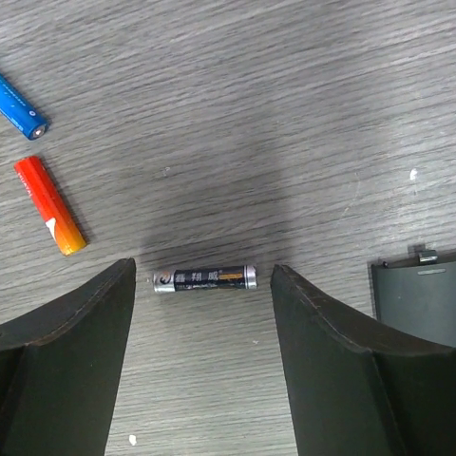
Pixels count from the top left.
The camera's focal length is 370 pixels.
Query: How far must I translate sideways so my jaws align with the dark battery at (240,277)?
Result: Right by 1.5 cm.
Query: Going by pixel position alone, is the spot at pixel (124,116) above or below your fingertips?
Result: Above.
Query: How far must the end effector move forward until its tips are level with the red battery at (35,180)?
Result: Around 2.8 cm.
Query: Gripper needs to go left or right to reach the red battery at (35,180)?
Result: Left.
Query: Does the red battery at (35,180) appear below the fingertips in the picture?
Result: No.
